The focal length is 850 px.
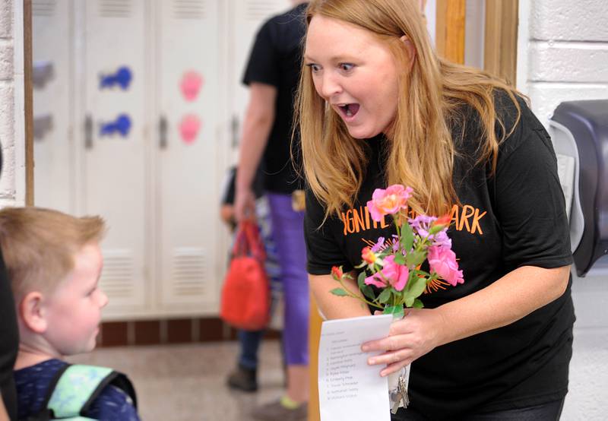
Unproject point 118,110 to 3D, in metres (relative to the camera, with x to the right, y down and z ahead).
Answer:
(-1.00, -0.54, 4.60)

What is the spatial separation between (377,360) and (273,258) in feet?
7.52

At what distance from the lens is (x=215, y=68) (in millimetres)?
4664

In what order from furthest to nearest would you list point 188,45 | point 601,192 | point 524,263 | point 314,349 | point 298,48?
point 188,45, point 298,48, point 314,349, point 601,192, point 524,263

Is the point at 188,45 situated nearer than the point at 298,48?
No

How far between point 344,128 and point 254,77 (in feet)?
5.37

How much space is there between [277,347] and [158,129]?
1.43m

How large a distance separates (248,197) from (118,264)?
4.51 ft

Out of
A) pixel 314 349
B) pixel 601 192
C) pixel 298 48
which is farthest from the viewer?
pixel 298 48

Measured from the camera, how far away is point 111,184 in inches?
182

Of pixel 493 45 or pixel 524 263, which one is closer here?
pixel 524 263

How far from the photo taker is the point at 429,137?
1586 millimetres

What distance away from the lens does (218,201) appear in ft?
15.8

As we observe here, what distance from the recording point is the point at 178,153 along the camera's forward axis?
4.71m

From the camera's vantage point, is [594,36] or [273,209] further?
[273,209]

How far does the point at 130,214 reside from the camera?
4.68 m

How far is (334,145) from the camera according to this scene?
1.73 meters

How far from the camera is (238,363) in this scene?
421 cm

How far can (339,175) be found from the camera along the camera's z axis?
1.67 m

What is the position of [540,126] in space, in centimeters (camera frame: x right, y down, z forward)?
(44, -16, 159)

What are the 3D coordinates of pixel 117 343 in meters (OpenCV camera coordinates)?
(-1.06, 0.75, 4.84)

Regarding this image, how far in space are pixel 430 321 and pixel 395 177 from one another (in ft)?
0.93

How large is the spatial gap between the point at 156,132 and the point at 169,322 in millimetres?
1088
